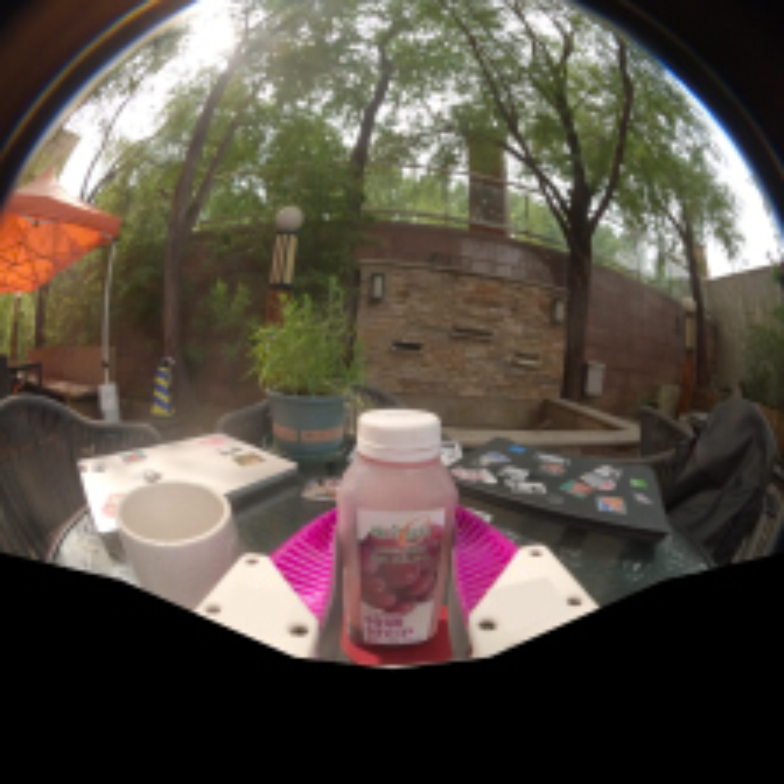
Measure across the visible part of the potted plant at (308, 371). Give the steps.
Actual span ~ 25.6 cm
Edges: (288, 301), (332, 449)
Span in pixels = sqrt((332 - 288)**2 + (449 - 301)**2) = 154 px
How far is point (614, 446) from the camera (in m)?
1.50
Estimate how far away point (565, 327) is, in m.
3.23
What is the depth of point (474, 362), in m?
3.17
